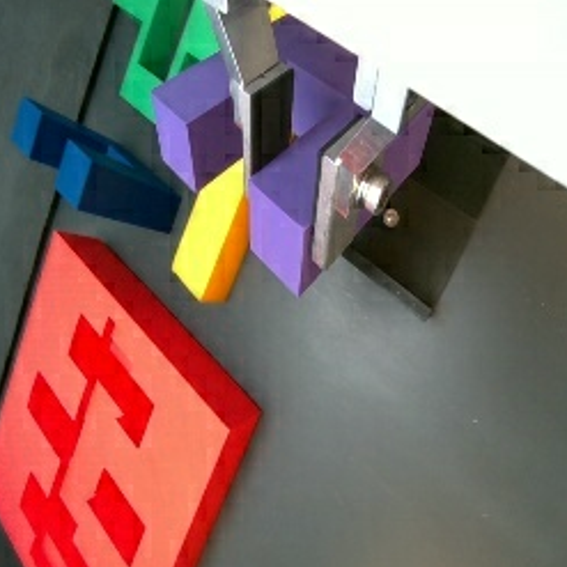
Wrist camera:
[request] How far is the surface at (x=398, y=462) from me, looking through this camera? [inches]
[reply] 10.2
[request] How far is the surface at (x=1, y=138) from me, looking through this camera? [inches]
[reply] 14.8
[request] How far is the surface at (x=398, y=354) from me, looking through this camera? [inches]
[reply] 10.3
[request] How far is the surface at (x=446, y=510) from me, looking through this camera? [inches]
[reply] 9.6
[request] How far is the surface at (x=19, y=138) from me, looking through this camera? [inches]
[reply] 11.3
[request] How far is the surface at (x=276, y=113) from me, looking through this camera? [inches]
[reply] 5.8
